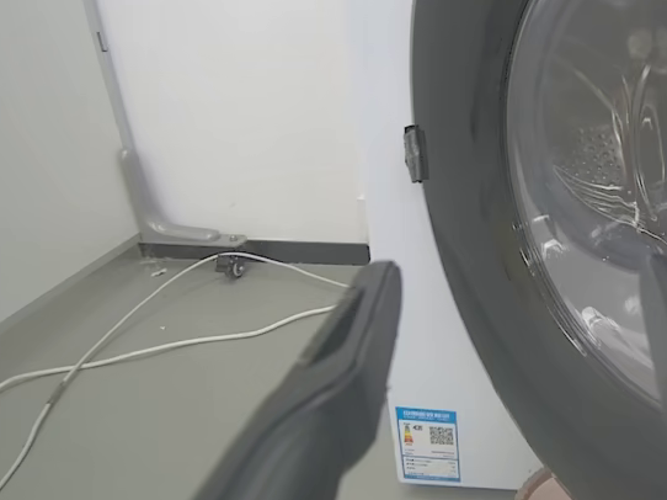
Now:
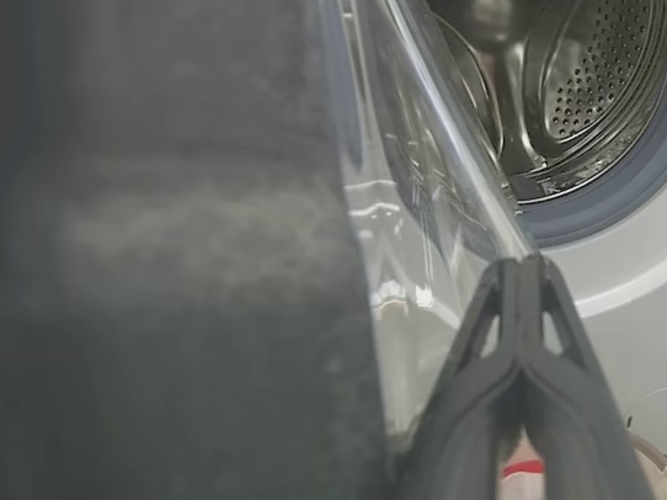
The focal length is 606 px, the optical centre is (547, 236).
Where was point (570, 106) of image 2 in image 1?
out of view
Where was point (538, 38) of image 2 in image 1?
out of view
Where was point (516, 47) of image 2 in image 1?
out of view
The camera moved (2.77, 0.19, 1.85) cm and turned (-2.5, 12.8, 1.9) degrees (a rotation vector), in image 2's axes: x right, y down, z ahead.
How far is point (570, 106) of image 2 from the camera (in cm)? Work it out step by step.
In image 1: out of view, so can't triangulate
Depth ≈ 92.9 cm
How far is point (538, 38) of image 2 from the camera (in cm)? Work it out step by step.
In image 1: out of view, so can't triangulate
Depth ≈ 87.3 cm
